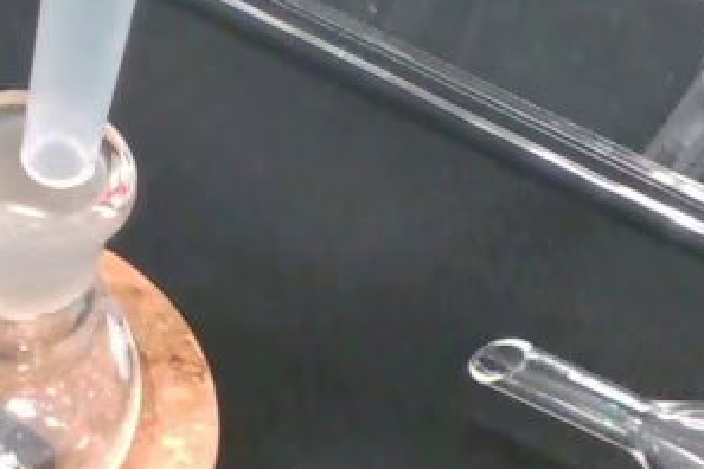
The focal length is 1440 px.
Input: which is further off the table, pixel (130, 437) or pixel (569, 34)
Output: pixel (130, 437)
